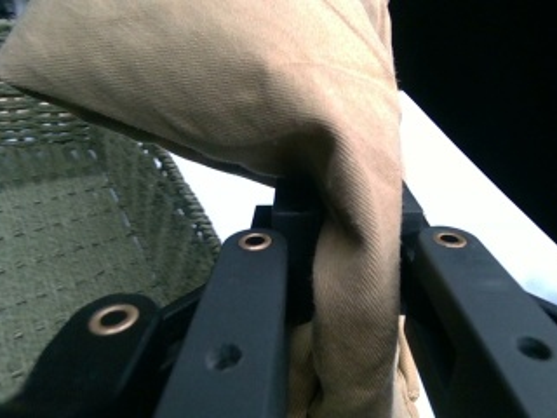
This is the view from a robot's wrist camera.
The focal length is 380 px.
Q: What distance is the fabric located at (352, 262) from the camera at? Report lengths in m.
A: approx. 0.078 m
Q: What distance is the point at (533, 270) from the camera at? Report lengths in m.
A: approx. 0.493 m
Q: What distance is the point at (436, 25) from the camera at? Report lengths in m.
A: approx. 1.032 m
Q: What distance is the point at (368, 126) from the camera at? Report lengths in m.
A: approx. 0.081 m
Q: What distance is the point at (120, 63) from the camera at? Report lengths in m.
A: approx. 0.083 m
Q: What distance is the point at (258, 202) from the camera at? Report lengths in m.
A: approx. 0.399 m
